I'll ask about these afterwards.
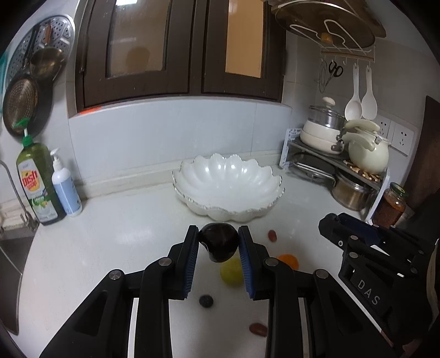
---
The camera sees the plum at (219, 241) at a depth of 108 millimetres.
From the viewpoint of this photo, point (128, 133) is 405 millimetres away.
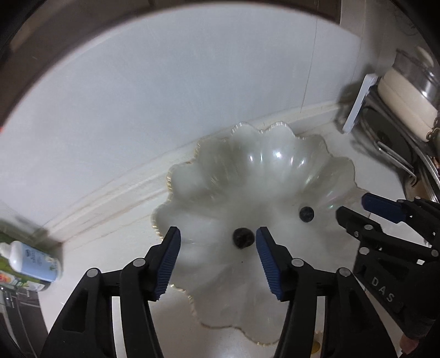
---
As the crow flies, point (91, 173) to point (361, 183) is 477 millimetres.
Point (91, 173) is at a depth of 195 millimetres.
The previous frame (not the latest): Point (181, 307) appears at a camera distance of 210 millimetres.
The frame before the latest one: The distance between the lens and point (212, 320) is 195 millimetres.
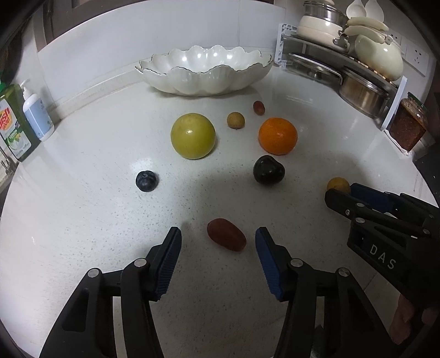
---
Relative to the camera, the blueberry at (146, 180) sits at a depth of 153 millimetres.
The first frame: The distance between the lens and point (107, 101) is 378 millimetres.
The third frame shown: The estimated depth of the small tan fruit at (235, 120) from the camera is 204 millimetres.
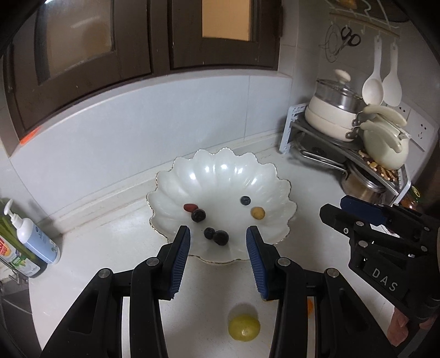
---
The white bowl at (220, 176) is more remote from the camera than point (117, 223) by 83 millimetres.
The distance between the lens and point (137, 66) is 263 millimetres.
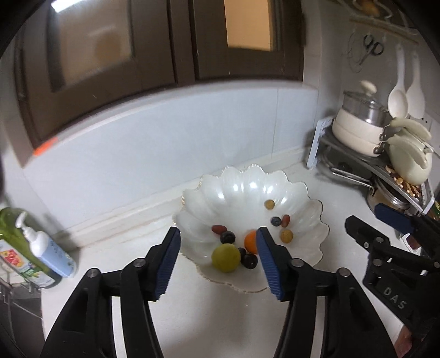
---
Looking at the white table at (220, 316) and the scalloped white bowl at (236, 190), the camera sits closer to the white table.
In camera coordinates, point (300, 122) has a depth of 437 millimetres.
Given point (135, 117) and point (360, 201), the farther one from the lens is point (360, 201).
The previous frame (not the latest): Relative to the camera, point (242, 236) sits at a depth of 317 millimetres.
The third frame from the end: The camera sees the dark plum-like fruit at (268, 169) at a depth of 148 millimetres.
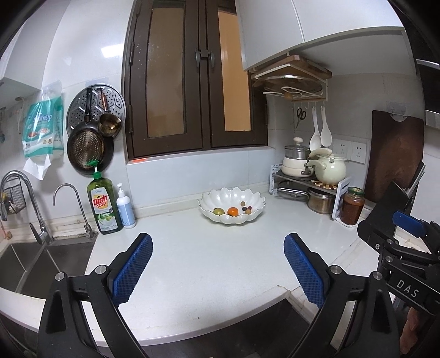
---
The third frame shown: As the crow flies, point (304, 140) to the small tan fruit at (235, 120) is 100 millimetres.
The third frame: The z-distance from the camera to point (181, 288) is 109 millimetres.
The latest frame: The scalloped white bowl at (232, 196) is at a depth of 826 millimetres.
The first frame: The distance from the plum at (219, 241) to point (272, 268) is 47 millimetres.
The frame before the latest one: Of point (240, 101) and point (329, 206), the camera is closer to point (240, 101).
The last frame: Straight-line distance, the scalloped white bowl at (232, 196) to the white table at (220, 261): 409 millimetres.
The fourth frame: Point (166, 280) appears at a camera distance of 71 millimetres.
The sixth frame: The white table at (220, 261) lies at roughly 459 millimetres from the camera.
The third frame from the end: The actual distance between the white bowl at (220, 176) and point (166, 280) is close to 358 millimetres.
